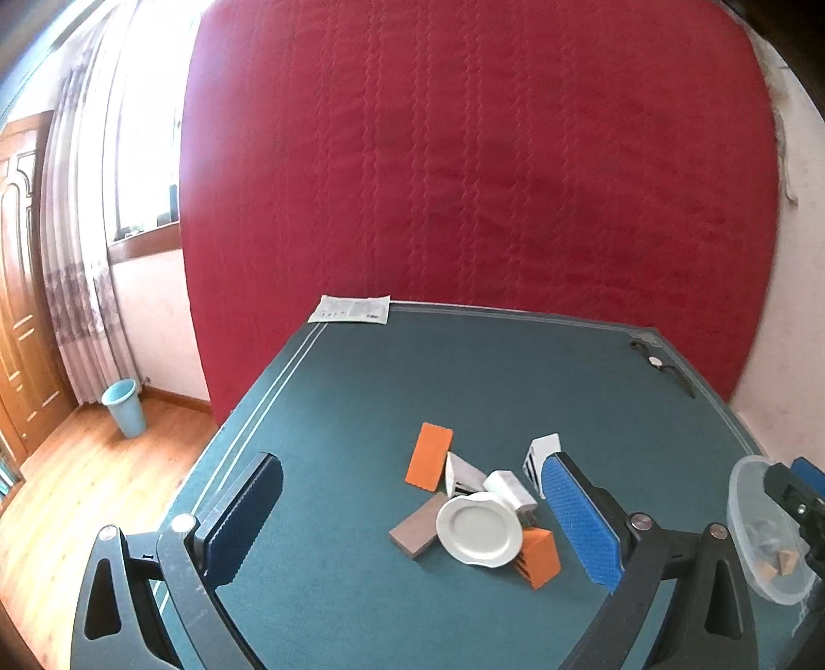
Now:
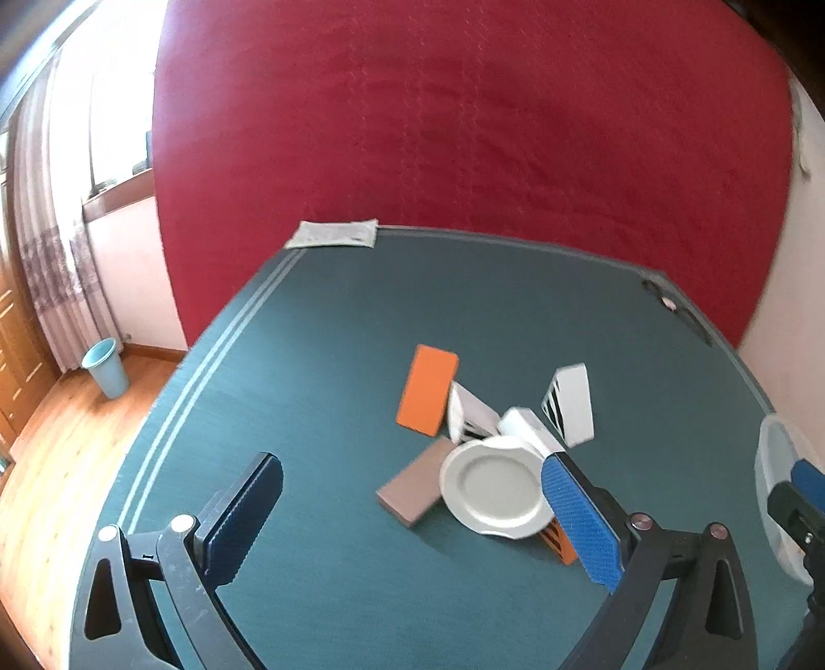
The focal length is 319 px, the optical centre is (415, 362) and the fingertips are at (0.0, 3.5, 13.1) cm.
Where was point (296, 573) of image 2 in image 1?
[320, 591]
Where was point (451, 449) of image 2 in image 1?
[446, 501]
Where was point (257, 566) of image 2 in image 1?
[284, 588]
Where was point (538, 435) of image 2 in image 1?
[514, 491]
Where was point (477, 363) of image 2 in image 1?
[472, 432]
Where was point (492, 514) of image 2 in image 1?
[474, 549]
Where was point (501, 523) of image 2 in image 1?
[481, 556]
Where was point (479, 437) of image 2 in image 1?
[467, 493]
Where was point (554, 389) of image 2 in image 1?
[530, 454]
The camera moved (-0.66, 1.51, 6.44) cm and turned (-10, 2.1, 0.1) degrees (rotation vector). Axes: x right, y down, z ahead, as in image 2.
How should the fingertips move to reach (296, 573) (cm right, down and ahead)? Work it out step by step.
Match in image 1: (320, 591)
Lens distortion: too large to triangulate
Depth ≈ 14.0 cm
Right of the camera ≈ -6.6 cm
Down from the camera ≈ 11.8 cm
Offset = (right, down, depth) − fingertips = (-6.6, 11.8, 14.0) − (0.0, 3.5, 13.1) = (-6.6, 8.3, 0.9) cm
Between the fingers? no
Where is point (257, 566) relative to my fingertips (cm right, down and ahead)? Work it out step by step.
Match in image 1: (284, 588)
Lens distortion: too large to triangulate
Depth ≈ 13.9 cm
Right of the camera ≈ -9.1 cm
Down from the camera ≈ 11.7 cm
Offset = (right, down, depth) − fingertips = (-9.1, 11.7, 13.9) − (0.0, 3.5, 13.1) = (-9.1, 8.2, 0.8) cm
Between the fingers? no
